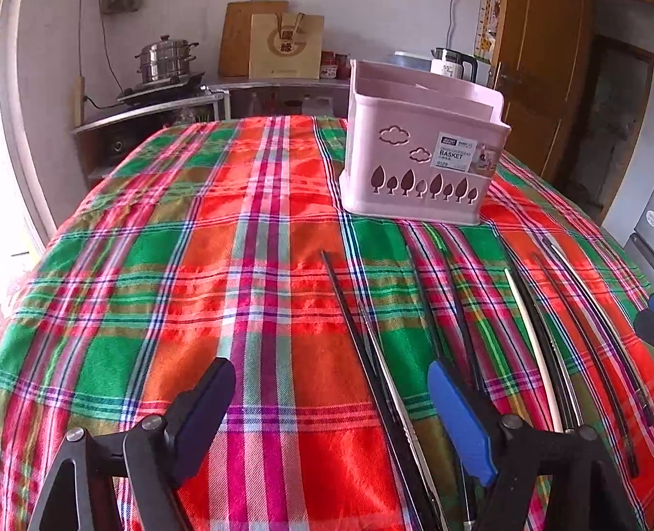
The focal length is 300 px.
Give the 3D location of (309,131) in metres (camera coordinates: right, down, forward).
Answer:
(-0.030, -0.226, 0.461)

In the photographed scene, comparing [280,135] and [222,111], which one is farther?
[222,111]

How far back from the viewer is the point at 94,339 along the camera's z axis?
0.15 meters

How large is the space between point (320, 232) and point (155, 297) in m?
0.14

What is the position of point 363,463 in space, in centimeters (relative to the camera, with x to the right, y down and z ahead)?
(1.6, 9.0, 11.3)

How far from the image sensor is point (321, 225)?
0.810ft

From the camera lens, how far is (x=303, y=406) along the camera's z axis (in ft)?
0.44

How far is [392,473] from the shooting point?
110 mm

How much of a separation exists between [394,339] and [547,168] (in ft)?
6.47

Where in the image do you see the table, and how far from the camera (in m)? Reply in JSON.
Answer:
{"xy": [250, 253], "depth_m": 0.214}

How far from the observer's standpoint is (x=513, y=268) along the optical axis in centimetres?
22.6

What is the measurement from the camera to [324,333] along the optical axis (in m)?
0.17

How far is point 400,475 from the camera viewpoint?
108mm

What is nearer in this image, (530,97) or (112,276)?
(112,276)

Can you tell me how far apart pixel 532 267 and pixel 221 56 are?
5.136 feet

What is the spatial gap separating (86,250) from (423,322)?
291 mm

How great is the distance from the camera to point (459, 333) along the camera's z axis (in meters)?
0.17

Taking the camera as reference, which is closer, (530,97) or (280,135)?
(280,135)
